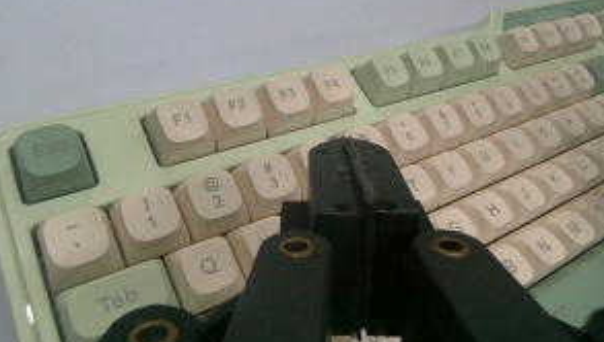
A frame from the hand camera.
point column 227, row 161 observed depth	0.14 m.
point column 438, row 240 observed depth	0.08 m.
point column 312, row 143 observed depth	0.15 m.
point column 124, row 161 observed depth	0.13 m.
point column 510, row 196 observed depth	0.16 m.
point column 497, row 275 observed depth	0.07 m.
